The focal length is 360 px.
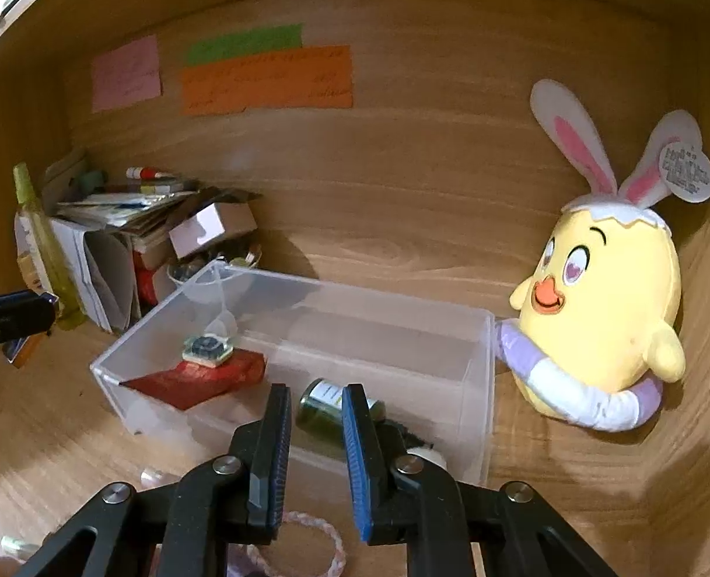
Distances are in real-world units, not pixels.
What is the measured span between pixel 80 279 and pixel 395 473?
409 millimetres

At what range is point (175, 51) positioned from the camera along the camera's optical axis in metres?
0.316

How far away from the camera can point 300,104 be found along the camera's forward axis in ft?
1.069

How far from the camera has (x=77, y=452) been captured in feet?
0.689

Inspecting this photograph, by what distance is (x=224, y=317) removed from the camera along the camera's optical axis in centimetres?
34.1

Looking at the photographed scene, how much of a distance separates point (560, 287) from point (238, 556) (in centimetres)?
27.5

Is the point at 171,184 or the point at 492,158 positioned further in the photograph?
the point at 171,184

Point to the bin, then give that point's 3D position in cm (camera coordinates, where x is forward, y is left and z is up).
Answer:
(485, 387), at (20.4, -8.1, -5.9)

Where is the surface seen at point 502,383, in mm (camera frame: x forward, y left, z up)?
(302, -136, -84)

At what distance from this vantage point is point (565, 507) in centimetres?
19.2

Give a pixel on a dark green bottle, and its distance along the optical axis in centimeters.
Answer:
[325,408], 22.8 centimeters

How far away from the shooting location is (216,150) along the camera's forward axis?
37.5 cm

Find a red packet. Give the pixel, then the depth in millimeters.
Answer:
(196,381), 225 millimeters

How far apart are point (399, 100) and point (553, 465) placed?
0.336 m

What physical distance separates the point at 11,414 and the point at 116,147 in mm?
379

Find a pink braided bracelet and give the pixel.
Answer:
(319,568)

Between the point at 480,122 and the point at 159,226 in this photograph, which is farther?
the point at 159,226

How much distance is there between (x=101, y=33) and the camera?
0.941 feet

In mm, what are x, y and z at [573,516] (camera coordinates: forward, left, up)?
(184, -163, -157)

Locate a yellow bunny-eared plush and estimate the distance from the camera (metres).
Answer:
(611, 299), 0.192 metres

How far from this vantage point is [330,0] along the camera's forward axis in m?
0.260
